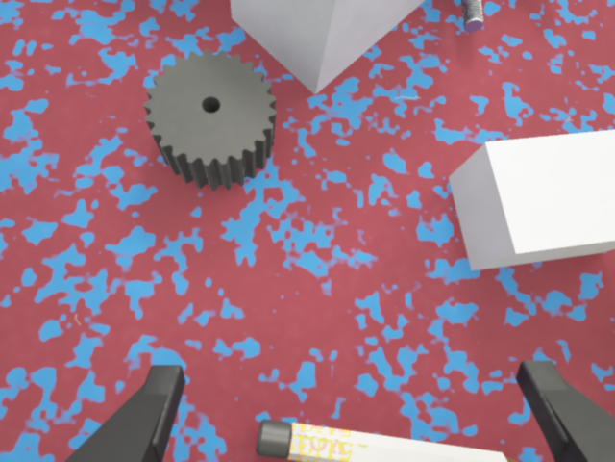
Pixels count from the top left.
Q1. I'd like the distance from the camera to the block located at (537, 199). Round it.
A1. Roughly 14 cm.

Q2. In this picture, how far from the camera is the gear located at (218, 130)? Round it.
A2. Somewhere near 14 cm.

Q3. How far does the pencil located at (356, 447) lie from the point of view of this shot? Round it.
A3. About 14 cm.

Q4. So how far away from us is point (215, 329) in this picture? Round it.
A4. It's roughly 15 cm from the lens.

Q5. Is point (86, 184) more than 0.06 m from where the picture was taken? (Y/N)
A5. Y

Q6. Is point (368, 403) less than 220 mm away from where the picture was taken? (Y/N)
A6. Y

